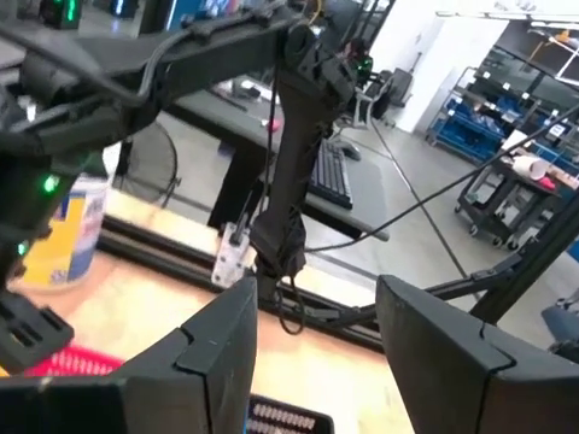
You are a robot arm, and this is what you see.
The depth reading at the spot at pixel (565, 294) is 3.592 metres.
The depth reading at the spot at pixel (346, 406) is 0.553 metres.
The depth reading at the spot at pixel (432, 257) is 3.284 metres.
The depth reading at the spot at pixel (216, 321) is 0.076 metres.
